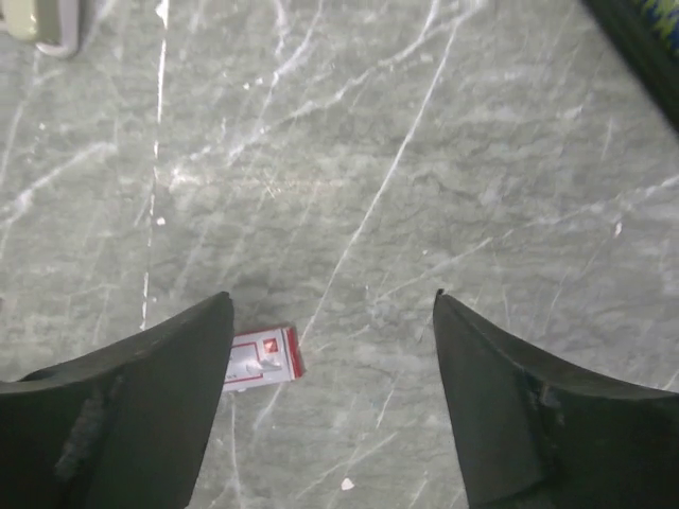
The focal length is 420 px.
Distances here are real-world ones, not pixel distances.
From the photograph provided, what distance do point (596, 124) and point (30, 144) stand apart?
428 millimetres

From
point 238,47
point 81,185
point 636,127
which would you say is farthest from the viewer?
point 81,185

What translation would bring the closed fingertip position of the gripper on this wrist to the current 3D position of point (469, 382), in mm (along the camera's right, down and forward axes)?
(37, 15, -43)

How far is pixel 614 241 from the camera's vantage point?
279 mm

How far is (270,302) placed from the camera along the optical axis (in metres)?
0.312

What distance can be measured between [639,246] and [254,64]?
299 mm

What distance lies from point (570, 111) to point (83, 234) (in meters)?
0.374

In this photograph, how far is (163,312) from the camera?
1.062 feet

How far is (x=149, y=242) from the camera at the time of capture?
32.3cm

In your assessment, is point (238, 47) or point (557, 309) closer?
point (557, 309)

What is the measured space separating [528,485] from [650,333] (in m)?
0.267

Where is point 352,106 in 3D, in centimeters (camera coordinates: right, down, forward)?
(0.4, -10.5, 29.9)

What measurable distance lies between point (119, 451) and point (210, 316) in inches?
2.04

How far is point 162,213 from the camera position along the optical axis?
0.321m

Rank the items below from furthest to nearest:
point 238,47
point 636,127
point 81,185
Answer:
1. point 81,185
2. point 238,47
3. point 636,127

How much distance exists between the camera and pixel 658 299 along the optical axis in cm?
27.6

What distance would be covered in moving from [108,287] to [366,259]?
0.207 meters

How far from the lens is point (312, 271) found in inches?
12.08

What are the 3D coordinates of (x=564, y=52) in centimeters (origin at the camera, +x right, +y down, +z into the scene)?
(14.7, -13.5, 27.9)

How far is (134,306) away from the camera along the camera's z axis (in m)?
0.327

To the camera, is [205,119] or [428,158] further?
[205,119]

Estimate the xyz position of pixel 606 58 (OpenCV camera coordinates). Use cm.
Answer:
(17.3, -12.9, 27.5)

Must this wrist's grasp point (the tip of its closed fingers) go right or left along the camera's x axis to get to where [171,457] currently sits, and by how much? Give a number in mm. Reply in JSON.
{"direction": "left", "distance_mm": 37}

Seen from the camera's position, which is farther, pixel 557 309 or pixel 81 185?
pixel 81 185

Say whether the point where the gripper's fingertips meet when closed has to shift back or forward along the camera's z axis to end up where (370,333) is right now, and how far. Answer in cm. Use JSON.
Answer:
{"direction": "forward", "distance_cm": 15.3}

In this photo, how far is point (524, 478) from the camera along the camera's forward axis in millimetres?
74

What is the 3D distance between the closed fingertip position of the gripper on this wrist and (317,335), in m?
0.165
